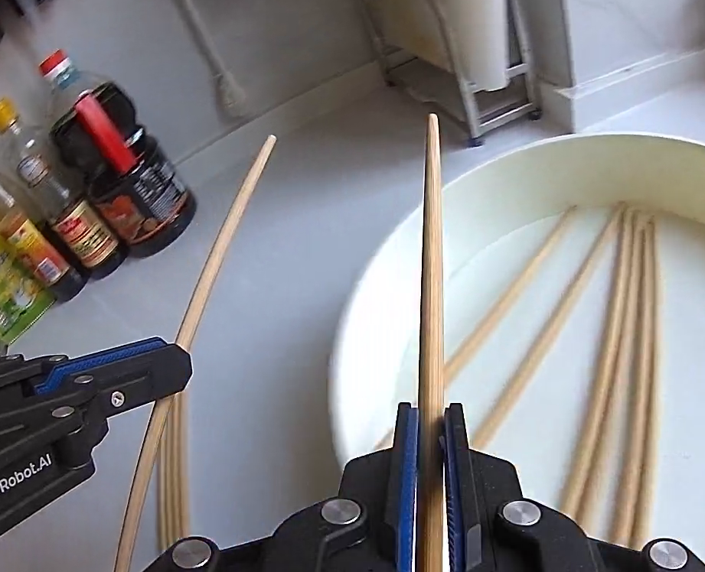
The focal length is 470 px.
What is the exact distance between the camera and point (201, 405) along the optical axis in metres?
0.345

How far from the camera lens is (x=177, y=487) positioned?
11.80 inches

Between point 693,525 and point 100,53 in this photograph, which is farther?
point 100,53

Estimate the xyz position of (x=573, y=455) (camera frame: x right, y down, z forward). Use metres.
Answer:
(0.105, 0.082, 0.199)

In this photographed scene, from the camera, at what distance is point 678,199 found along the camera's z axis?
253 mm

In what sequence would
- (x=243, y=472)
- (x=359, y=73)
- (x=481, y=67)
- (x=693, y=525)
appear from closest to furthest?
(x=693, y=525), (x=243, y=472), (x=481, y=67), (x=359, y=73)

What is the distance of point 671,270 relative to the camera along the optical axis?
238 mm

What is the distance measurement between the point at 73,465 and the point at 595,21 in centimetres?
46.1

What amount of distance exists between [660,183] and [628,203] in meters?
0.027

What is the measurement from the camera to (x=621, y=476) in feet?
0.592

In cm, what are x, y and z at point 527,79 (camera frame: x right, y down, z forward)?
(15.8, -20.0, 39.6)

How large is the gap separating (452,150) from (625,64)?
7.85 inches

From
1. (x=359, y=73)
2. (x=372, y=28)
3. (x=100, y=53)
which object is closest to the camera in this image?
(x=100, y=53)

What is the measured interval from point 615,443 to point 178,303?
0.390m

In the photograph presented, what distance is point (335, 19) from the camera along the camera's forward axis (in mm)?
513

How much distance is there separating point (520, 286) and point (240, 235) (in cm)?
29.8

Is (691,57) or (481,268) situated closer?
(481,268)

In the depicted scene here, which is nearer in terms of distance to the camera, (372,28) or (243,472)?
(243,472)

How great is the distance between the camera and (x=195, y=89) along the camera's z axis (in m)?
0.520

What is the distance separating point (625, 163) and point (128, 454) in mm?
429

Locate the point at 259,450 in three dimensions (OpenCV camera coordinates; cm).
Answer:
(-6.4, 10.8, 29.9)

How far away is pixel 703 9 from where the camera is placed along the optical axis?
1.119ft

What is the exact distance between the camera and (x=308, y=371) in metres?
0.327
